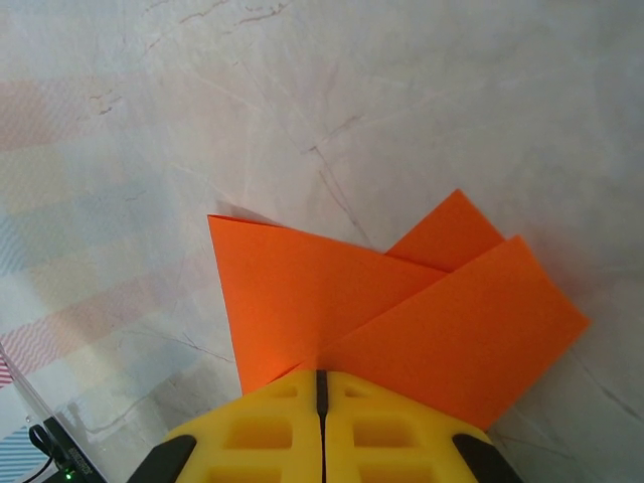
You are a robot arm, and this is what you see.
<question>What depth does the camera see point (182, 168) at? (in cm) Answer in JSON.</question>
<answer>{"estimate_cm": 10.1}</answer>
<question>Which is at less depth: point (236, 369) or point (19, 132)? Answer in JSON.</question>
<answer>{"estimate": "point (236, 369)"}</answer>
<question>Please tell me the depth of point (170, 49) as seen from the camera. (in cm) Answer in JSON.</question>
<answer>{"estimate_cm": 8.8}</answer>
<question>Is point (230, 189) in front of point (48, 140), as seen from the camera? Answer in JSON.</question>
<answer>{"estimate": true}</answer>
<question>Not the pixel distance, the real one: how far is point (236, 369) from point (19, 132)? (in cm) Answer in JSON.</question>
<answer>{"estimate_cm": 15.0}</answer>
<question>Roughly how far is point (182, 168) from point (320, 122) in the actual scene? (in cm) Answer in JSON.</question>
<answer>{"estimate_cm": 4.8}</answer>
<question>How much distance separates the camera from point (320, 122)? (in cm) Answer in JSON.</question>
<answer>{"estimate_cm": 6.9}</answer>
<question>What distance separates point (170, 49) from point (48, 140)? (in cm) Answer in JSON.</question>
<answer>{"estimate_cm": 10.0}</answer>
